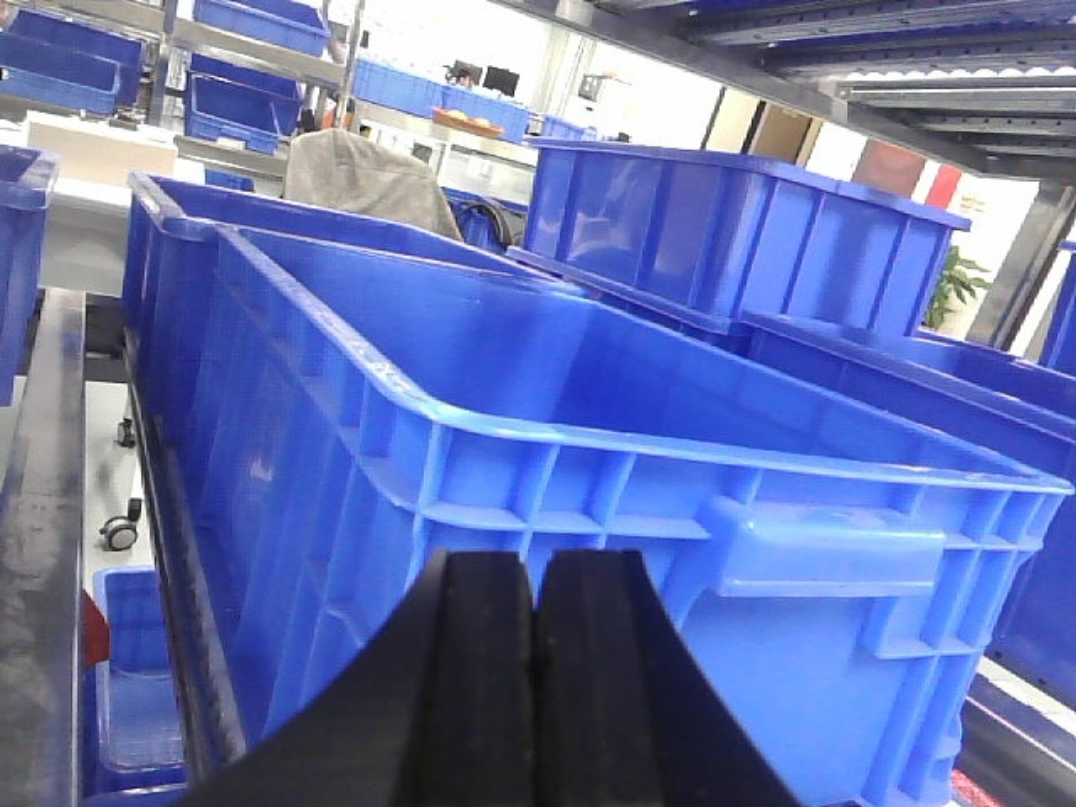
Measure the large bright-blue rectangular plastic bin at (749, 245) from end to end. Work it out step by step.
Physical size ≈ 51.8 cm
Opposite edges: (528, 222), (939, 265)
Apparent size = sqrt((939 - 528)^2 + (265 - 222)^2) = 413 px
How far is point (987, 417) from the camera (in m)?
0.594
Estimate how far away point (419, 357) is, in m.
0.683
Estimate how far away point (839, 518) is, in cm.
29.5
